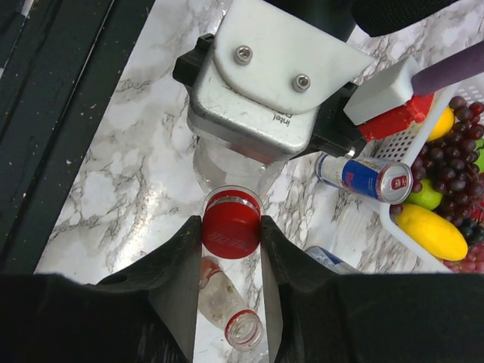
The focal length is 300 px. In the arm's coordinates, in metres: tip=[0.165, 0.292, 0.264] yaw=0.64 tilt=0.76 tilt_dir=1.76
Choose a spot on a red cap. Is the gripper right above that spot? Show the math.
Red cap: pixel (230, 226)
Where the gripper would land: (231, 222)
Error right in the image ≈ -0.006 m
Error up in the image ≈ 0.003 m
Image right, in the arm's axes = (cos(yaw), sin(yaw)) = (cos(0.64), sin(0.64)) = (0.802, 0.597)
Image up, in the arm's axes = (-sin(yaw), cos(yaw)) = (-0.597, 0.802)
Move = error right × image right + error up × image up = -0.006 × (0.802, 0.597) + 0.003 × (-0.597, 0.802) = (-0.007, -0.001) m
Goal = tip + move = (0.165, 0.292) + (-0.007, -0.001) = (0.158, 0.291) m
Distance to move = √((-0.007)² + (-0.001)²) = 0.007 m
Lined up (within 0.02 m)? 0.007 < 0.02, so yes
